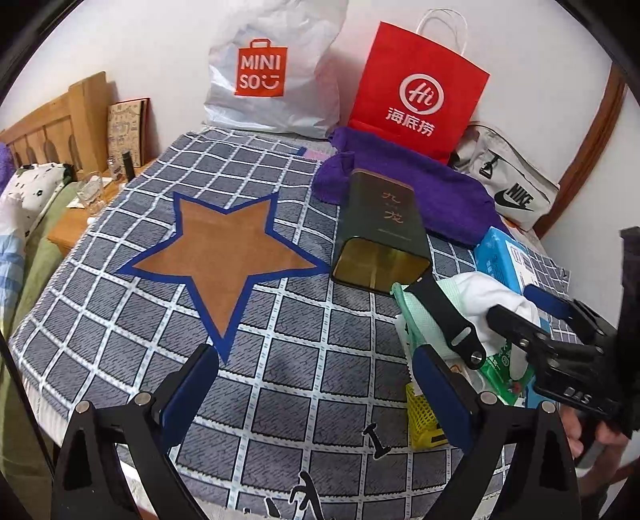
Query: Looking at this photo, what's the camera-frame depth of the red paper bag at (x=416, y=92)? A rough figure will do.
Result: 33 centimeters
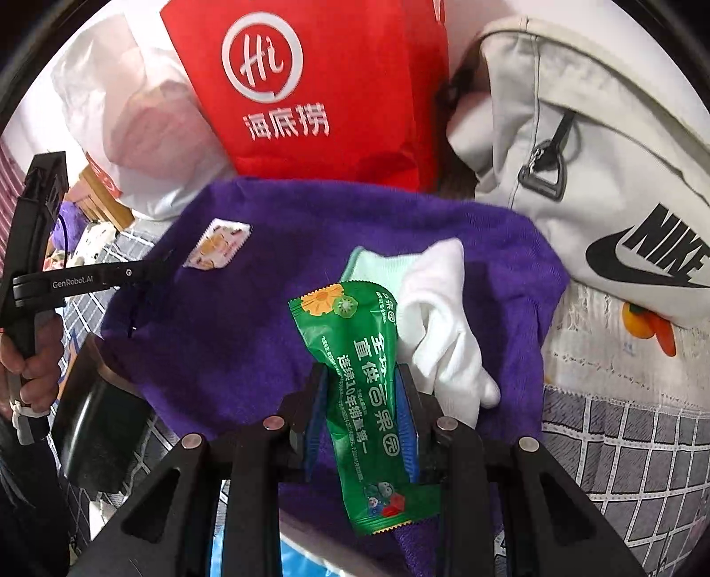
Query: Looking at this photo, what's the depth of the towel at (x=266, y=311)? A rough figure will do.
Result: 19 centimeters
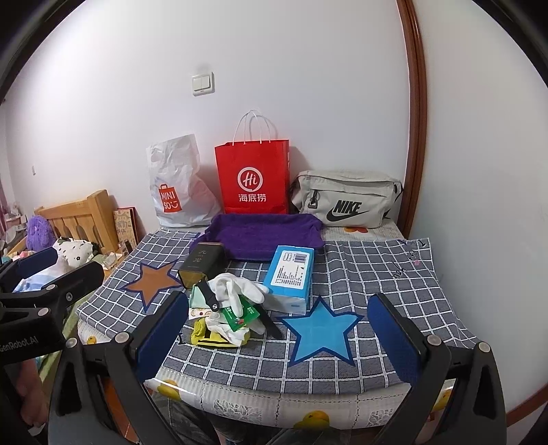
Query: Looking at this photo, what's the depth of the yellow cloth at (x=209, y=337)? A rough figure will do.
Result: 34 centimeters
